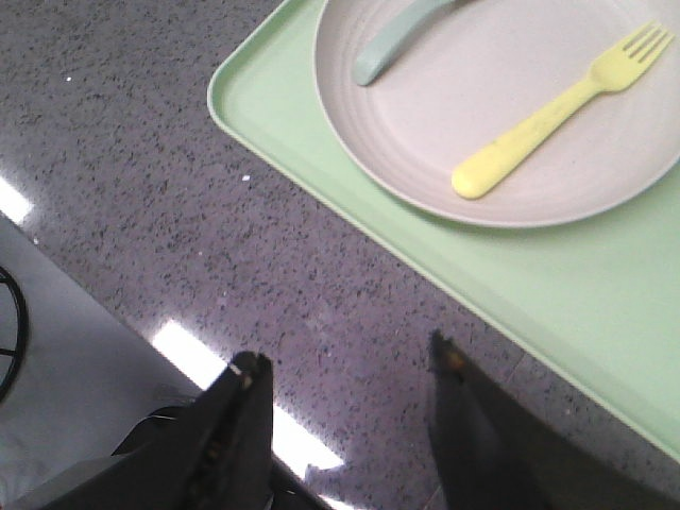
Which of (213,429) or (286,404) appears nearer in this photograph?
(213,429)

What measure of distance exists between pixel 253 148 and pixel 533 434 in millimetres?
273

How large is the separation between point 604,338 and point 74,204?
1.053 feet

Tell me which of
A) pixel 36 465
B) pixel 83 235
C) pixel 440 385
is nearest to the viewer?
pixel 440 385

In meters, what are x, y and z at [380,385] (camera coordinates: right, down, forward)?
(0.024, 0.076, 0.281)

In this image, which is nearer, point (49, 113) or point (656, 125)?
point (656, 125)

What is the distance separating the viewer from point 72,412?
1.117 metres

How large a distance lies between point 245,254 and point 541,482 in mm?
262

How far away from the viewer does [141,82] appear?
363mm

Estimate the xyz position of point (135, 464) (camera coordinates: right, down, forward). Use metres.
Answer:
(-0.027, 0.030, 0.072)

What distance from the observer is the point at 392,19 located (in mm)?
352

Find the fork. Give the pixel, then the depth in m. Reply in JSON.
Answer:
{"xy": [558, 106], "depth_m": 0.315}

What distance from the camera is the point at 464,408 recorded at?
0.086 m

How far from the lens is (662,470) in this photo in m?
0.254

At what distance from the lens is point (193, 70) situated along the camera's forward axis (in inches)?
14.27

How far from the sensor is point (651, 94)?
1.050 ft

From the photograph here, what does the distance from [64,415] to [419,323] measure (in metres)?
1.083

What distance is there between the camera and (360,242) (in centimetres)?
30.9
